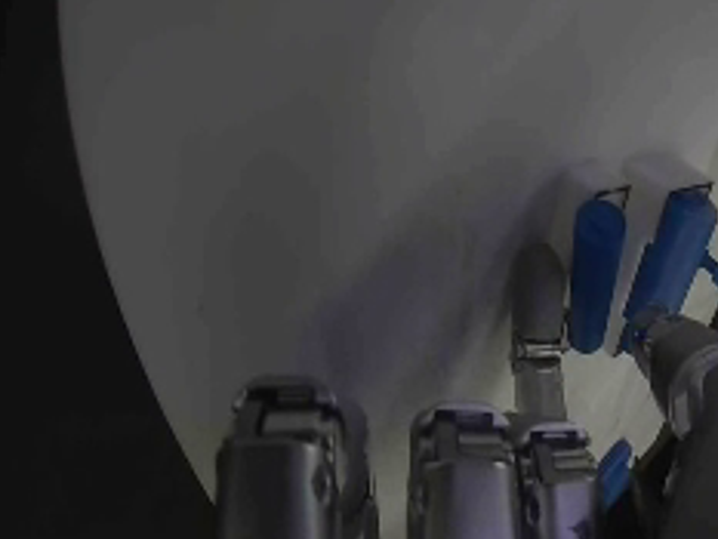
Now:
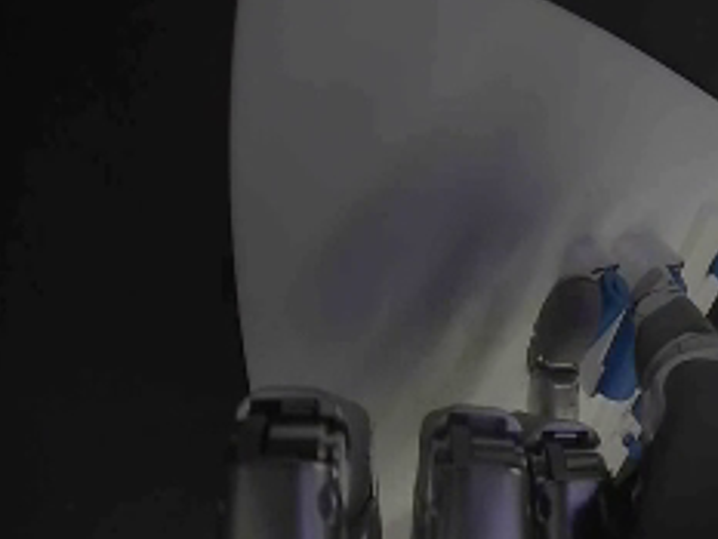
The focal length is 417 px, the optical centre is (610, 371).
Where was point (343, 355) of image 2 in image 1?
[285, 342]
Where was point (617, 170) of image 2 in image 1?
[623, 72]
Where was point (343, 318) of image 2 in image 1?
[274, 295]
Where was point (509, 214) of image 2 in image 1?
[484, 132]
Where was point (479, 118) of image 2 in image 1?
[420, 3]
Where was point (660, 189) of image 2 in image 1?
[680, 98]
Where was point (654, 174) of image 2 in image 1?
[671, 78]
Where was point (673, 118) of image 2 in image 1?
[687, 8]
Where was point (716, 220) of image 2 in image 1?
out of view
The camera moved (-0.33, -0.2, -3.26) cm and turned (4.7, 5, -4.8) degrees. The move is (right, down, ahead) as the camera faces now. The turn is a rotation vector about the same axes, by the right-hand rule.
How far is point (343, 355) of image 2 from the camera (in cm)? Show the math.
Match in image 1: (285, 342)
Lens distortion: too large to triangulate
Depth by eye ~ 10.2 cm
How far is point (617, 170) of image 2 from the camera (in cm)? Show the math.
Match in image 1: (623, 72)
Lens distortion: too large to triangulate
Depth by eye ~ 15.8 cm
